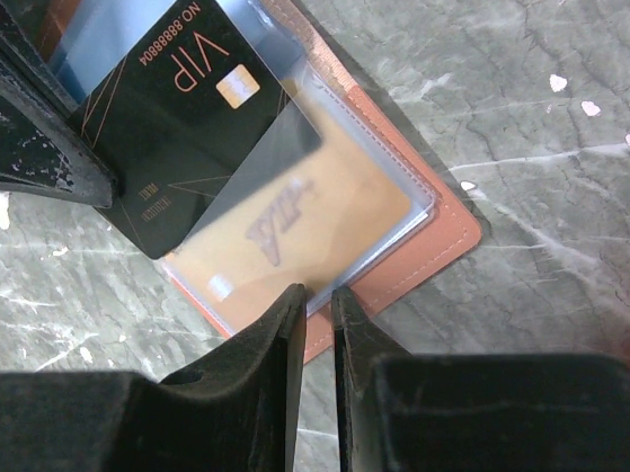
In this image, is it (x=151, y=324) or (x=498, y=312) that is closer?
(x=498, y=312)

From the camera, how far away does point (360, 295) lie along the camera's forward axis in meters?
0.150

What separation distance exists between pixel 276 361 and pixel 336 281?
0.192 ft

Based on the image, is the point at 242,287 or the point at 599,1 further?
the point at 242,287

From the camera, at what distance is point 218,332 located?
7.18 inches

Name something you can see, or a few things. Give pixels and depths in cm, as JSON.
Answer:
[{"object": "gold card", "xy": [295, 225], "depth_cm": 14.3}, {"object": "black VIP card", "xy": [193, 117], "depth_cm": 13.9}, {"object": "card holder", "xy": [452, 237], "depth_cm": 13.4}]

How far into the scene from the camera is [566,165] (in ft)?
0.383

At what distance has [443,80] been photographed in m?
0.124

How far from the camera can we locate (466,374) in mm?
32

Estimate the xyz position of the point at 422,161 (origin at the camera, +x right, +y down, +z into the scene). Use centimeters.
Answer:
(3.2, -2.2, 13.2)

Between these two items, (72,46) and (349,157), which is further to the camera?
(72,46)

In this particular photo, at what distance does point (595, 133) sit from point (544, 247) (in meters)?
0.033

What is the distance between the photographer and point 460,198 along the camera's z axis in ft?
0.428

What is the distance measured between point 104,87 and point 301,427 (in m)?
0.142

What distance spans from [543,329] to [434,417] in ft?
0.390

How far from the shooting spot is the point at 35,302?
8.83 inches

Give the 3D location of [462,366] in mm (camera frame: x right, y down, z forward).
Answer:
(11, 10, 33)

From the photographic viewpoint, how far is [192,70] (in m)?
0.130
